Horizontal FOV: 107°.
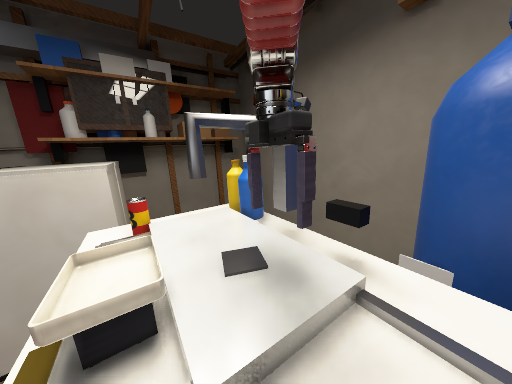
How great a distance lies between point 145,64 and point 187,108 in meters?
0.683

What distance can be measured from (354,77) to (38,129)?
322.5 centimetres

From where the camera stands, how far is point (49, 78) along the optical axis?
1.977 metres

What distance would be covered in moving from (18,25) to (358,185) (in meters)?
3.473

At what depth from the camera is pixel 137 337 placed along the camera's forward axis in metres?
0.284

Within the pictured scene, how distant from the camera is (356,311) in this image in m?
0.323

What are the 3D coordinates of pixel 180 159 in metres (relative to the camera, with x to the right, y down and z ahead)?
(-1.165, -0.501, 2.928)

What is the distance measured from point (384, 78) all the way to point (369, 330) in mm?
1833

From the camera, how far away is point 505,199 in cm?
45.4

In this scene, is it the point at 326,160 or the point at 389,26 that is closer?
the point at 389,26

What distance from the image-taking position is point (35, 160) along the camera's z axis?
2.104m

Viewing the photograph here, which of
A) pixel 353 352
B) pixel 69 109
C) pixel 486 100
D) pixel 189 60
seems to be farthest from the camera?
pixel 189 60

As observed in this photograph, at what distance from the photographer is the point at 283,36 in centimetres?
23.1

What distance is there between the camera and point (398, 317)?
28.8 cm

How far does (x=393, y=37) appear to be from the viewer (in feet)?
4.606

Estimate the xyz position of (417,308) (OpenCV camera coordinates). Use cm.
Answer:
(27.5, 19.8, 32.3)

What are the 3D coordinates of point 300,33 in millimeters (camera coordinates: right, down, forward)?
(486, -1730, 2071)

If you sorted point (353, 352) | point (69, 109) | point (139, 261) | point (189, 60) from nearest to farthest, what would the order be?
point (353, 352), point (139, 261), point (69, 109), point (189, 60)

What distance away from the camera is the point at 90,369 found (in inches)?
10.03

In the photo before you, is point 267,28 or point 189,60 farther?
point 189,60

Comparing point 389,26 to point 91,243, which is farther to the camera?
point 389,26

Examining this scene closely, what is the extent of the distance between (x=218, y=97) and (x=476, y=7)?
2.670m

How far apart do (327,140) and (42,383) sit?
2.182m
